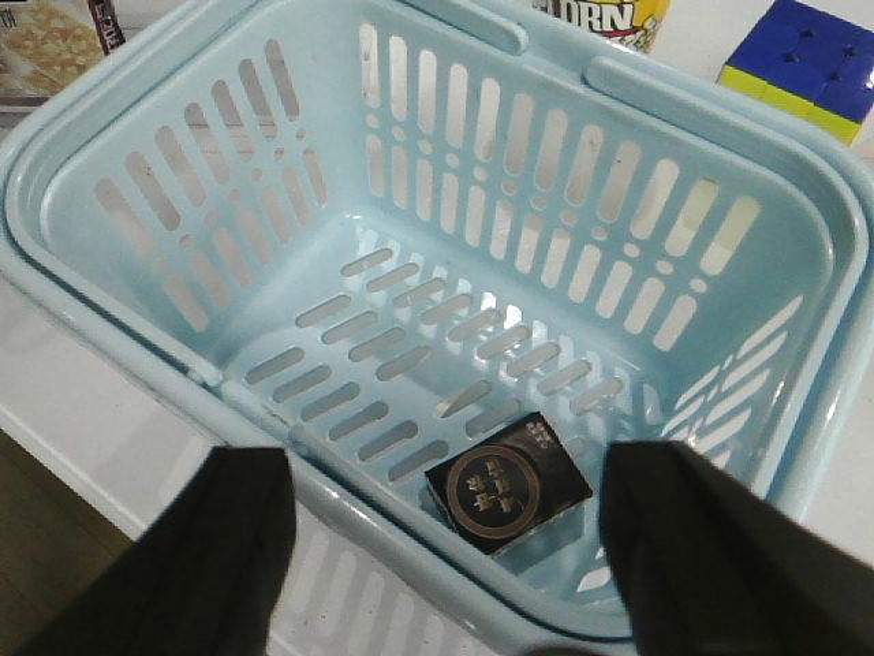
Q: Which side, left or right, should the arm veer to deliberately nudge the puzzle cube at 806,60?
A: right
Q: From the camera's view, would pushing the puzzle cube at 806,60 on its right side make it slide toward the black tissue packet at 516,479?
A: yes
